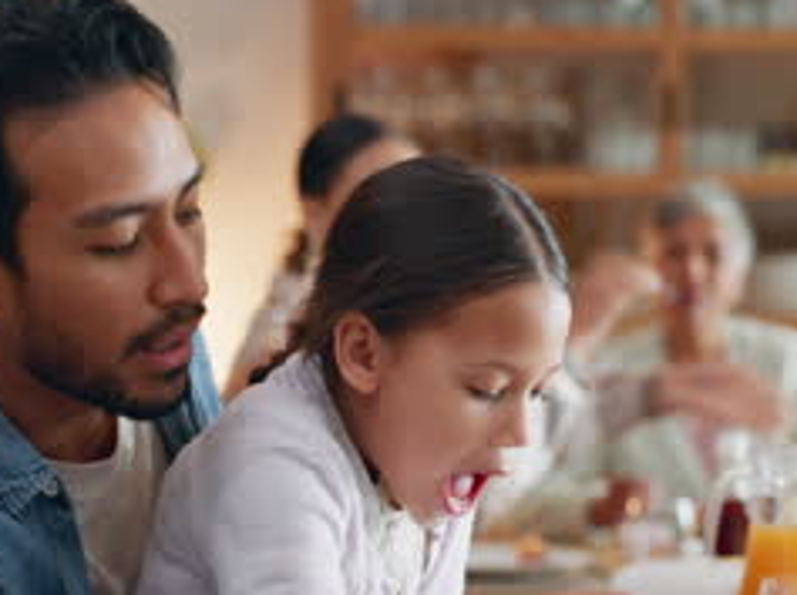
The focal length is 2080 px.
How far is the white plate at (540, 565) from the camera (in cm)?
281.2
